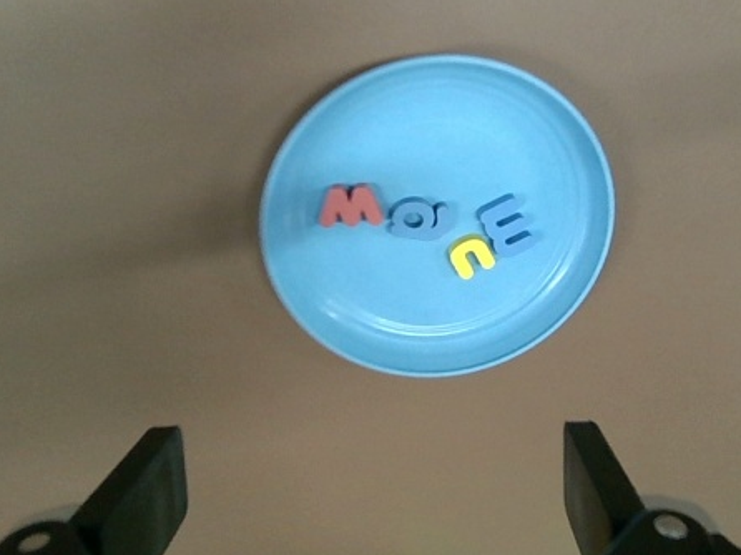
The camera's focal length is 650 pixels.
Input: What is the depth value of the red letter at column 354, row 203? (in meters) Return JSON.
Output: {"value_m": 0.356}
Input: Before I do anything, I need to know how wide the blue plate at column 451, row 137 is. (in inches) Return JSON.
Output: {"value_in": 7.6}
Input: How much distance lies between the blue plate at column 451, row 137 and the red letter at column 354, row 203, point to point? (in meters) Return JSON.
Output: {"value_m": 0.064}
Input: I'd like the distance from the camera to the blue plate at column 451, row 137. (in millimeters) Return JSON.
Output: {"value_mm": 353}
